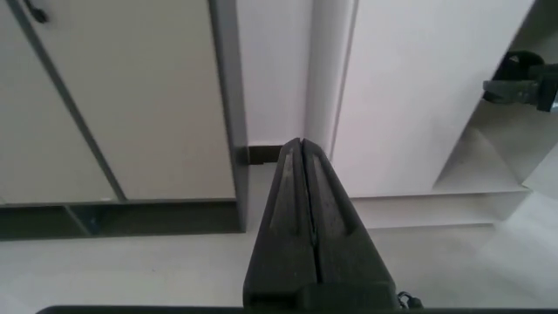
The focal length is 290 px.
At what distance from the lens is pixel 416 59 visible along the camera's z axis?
32.0 cm

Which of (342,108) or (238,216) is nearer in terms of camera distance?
(342,108)

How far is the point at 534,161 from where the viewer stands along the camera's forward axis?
0.45m

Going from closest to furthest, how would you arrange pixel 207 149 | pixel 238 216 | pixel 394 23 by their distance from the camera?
pixel 394 23, pixel 207 149, pixel 238 216

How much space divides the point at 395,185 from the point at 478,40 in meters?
0.23

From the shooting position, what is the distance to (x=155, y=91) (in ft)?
1.08

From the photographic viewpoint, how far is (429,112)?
0.37 m

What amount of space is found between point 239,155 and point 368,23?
0.866ft

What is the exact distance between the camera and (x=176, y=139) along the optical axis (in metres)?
0.38

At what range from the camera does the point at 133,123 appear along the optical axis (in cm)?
35.8

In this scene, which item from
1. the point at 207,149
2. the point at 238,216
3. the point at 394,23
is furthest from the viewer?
the point at 238,216

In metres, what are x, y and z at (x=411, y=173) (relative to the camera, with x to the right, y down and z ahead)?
(0.215, 0.018, 0.446)

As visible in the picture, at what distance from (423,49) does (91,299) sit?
604 millimetres

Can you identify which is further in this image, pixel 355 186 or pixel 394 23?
pixel 355 186

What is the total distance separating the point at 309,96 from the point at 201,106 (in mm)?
252

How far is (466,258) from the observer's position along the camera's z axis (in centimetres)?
51.3

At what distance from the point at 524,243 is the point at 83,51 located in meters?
0.78

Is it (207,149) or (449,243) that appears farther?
(449,243)

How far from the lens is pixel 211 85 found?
1.073 feet

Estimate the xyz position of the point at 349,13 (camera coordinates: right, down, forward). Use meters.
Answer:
(0.074, -0.150, 0.285)

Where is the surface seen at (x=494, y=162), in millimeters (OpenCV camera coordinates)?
(409, 2, 520)

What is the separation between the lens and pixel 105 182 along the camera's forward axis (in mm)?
426

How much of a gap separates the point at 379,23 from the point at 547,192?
1.377ft
